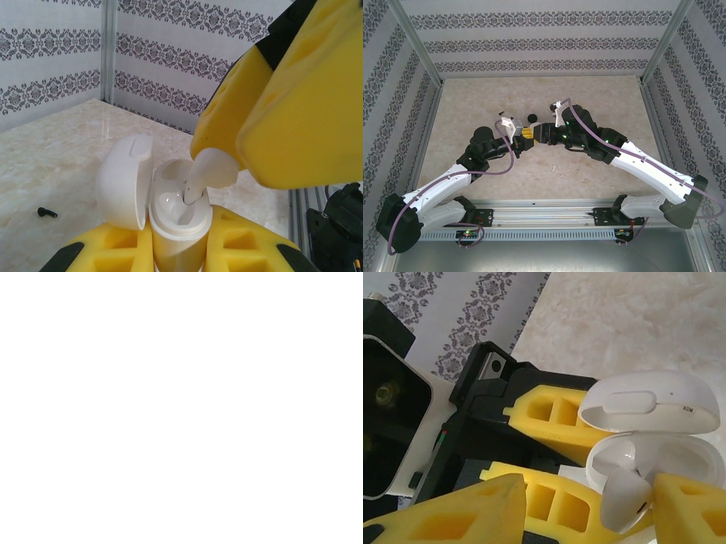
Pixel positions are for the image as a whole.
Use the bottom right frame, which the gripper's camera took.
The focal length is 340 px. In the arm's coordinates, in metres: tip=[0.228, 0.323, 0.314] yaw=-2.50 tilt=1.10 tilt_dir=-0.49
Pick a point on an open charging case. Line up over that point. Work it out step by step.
Open charging case: pixel (688, 463)
Where the gripper would land: (606, 492)
Gap right in the picture ~ 0.021 m
Gap up in the picture ~ 0.008 m
Picture right, in the arm's axes = (cos(yaw), sin(yaw)) = (cos(-2.50), sin(-2.50)) = (-0.801, -0.598)
Picture up, in the arm's axes = (-sin(yaw), cos(yaw)) = (0.598, -0.801)
Move = gap right * picture right + gap up * picture up = 0.021 * (-0.801, -0.598) + 0.008 * (0.598, -0.801) = (-0.012, -0.019) m
Target = tip + move = (0.228, 0.323) + (-0.012, -0.019) = (0.216, 0.304) m
Distance to move = sqrt((-0.012)**2 + (-0.019)**2) = 0.022 m
Lined up before the move (within 0.02 m)? 0.022 >= 0.02, so no
